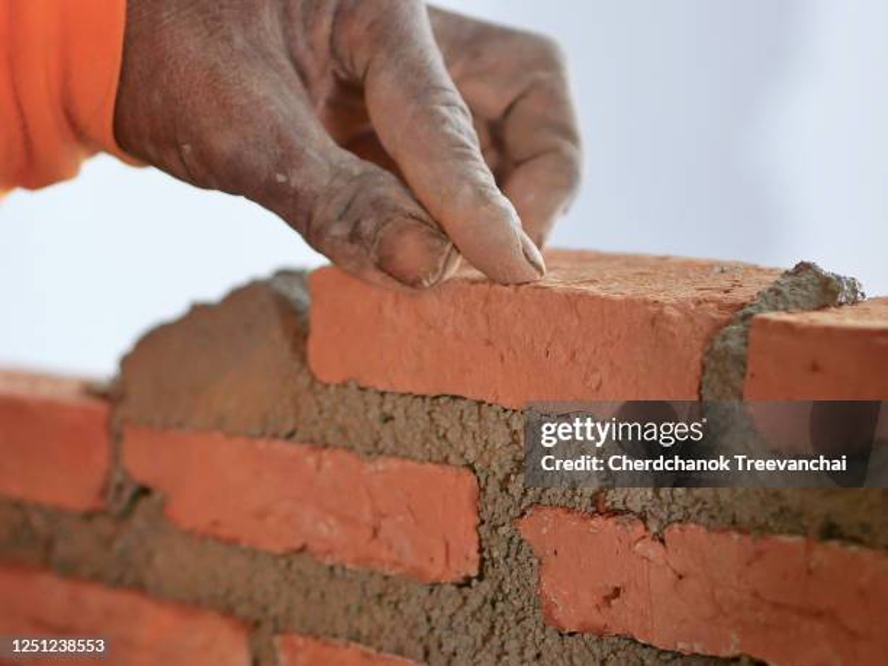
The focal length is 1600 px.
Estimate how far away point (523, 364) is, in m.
0.405
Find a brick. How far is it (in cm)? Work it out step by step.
Position in the image: (534, 328)
Opposite edges: (308, 346), (774, 276)
Apparent size = √((774 − 308)² + (346 − 276)²) = 471 px
Actual size ≈ 12.0 cm
Depth = focal length × actual size / apparent size = 1600 × 12.0 / 471 = 40.8 cm
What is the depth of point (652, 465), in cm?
39.3
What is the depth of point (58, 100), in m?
0.449
